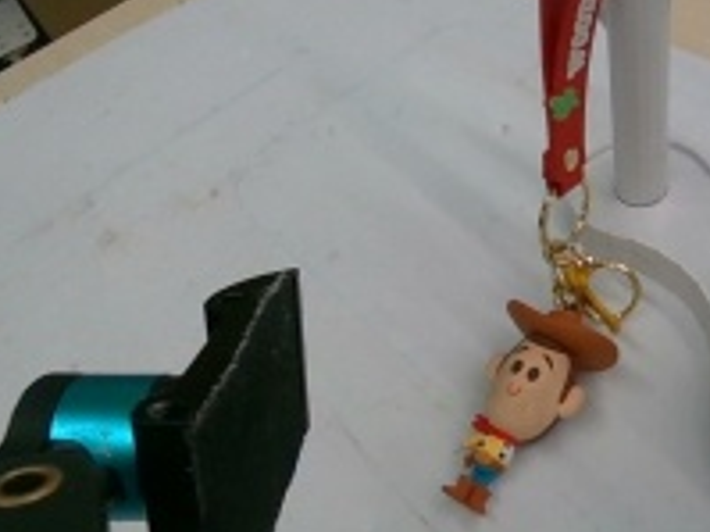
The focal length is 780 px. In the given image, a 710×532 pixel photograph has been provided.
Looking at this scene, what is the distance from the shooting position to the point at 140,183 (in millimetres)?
412

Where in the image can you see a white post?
(640, 30)

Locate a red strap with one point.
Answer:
[565,30]

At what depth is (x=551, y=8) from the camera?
0.719 feet

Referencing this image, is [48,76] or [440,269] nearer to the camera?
[440,269]

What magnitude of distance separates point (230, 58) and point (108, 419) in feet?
1.376

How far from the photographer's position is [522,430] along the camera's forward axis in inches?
9.44

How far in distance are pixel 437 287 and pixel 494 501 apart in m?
0.093

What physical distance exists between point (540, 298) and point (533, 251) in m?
0.024

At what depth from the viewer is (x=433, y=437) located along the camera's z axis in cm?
26.1

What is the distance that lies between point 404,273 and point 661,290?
10.1 cm

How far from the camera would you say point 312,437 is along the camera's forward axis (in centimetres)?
27.6

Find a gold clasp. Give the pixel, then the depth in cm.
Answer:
(583,287), 26.0 cm

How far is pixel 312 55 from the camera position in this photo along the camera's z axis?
448 millimetres

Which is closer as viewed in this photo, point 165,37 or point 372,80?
point 372,80

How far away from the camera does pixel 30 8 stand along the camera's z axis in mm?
1889

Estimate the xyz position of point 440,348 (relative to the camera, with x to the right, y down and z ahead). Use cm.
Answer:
(3.2, 3.1, 28.5)

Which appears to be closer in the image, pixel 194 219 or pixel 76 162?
pixel 194 219

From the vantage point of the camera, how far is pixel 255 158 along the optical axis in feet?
1.307

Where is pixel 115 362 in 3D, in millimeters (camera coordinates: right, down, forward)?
(-98, 40, 331)
